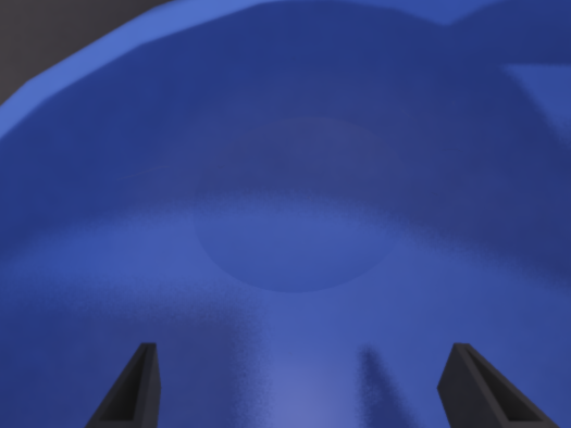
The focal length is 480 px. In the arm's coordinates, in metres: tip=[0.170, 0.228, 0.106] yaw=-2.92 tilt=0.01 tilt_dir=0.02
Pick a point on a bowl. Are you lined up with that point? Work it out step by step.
Bowl: pixel (262, 209)
Spot straight below the gripper: (281, 226)
Gap right in the image ≈ -0.006 m
Gap up in the image ≈ 0.008 m
Image right, in the arm's axes = (cos(yaw), sin(yaw)) = (cos(-2.92), sin(-2.92)) = (-0.976, -0.220)
Image up, in the arm's axes = (-sin(yaw), cos(yaw)) = (0.220, -0.976)
Move = gap right × image right + gap up × image up = -0.006 × (-0.976, -0.220) + 0.008 × (0.220, -0.976) = (0.008, -0.006) m
Target = tip + move = (0.170, 0.228) + (0.008, -0.006) = (0.178, 0.222) m
Distance to move = √(0.008² + (-0.006)²) = 0.010 m
Lined up (within 0.02 m)? 0.010 < 0.02, so yes
